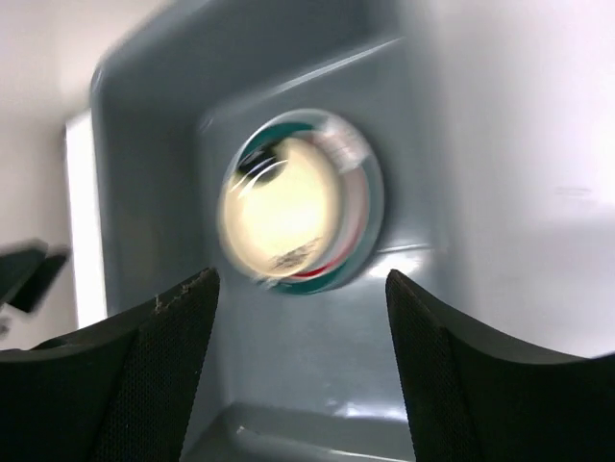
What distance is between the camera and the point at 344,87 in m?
0.412

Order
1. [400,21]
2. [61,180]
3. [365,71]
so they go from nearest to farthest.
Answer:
[400,21], [365,71], [61,180]

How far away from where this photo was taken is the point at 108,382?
7.0 centimetres

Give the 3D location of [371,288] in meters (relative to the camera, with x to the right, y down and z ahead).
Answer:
(0.058, 0.063, 0.394)

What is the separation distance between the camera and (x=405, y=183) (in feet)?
1.233

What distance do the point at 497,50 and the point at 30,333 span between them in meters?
0.863

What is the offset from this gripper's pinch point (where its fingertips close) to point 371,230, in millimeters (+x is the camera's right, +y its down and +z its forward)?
(61, -17, 228)

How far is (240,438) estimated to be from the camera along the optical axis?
478 millimetres

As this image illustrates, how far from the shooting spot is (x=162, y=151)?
480mm

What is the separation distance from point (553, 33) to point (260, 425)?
1.692 feet

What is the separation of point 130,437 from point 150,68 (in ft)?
1.366

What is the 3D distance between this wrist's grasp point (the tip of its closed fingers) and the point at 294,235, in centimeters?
26.0

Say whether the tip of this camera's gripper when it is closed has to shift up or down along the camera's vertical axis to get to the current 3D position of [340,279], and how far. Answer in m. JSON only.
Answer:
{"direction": "down", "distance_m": 0.033}

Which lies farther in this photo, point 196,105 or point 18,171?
point 18,171

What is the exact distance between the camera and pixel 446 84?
0.358 m

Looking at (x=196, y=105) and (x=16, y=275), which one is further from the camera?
(x=196, y=105)

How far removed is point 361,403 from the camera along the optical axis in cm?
40.0

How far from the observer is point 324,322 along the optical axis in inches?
16.68

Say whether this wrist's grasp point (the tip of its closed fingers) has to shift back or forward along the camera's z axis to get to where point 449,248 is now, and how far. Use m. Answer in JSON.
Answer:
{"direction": "forward", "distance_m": 0.204}

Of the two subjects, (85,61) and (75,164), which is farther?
(75,164)

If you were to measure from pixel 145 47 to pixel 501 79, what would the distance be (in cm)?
34.2

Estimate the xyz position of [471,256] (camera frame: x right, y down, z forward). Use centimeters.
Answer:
(14.2, 2.6, 34.5)

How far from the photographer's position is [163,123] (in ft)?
1.578

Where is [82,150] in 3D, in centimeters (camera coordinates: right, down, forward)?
(-43.8, -14.5, 69.8)

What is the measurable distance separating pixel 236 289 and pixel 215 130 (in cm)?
21.5

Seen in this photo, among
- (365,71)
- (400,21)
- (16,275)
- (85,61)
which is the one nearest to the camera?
(16,275)

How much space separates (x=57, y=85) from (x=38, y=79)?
2.7cm
